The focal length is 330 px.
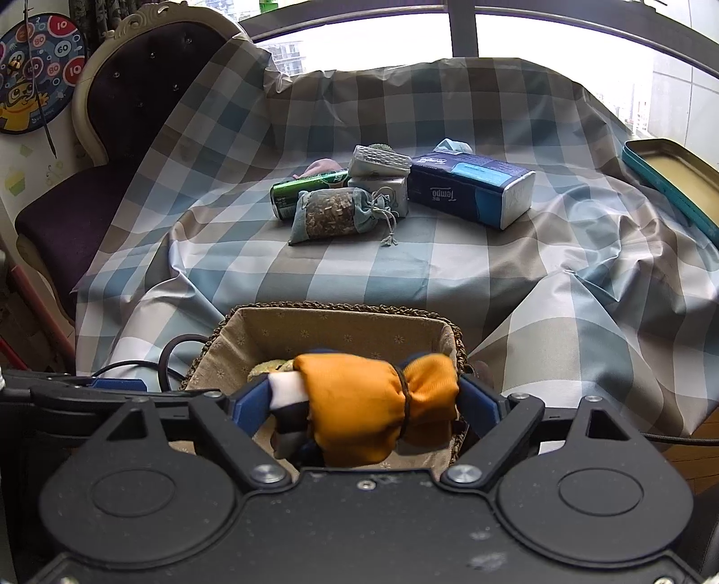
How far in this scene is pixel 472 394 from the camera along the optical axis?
10.6 cm

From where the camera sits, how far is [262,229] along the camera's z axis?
1.522 feet

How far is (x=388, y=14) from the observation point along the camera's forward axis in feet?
2.275

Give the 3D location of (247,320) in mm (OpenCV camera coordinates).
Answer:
(-125, 25, 332)

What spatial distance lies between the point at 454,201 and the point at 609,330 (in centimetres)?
25.1

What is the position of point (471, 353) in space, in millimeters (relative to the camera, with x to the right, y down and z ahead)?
(94, 53, 295)

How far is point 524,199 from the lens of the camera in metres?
0.391

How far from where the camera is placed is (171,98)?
60.5cm

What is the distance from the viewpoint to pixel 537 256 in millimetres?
329

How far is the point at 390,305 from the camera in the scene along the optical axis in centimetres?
32.9

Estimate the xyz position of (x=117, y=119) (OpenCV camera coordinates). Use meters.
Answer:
(-0.613, -0.431, 0.563)

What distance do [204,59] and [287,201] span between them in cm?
53.1

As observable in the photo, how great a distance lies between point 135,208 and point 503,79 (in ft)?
2.703

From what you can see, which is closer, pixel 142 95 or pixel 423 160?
pixel 423 160

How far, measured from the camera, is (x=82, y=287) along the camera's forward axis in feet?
1.497

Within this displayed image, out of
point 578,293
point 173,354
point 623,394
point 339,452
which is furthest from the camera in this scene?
point 173,354

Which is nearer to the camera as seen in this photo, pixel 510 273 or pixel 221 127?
pixel 510 273

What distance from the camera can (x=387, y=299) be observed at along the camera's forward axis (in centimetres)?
33.1

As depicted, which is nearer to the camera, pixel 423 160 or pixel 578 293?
pixel 578 293

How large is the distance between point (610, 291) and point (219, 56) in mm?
864

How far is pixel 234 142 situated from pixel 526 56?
795 mm

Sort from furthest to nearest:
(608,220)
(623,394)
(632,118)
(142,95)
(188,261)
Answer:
(632,118), (142,95), (188,261), (608,220), (623,394)

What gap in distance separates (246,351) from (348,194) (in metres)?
0.221
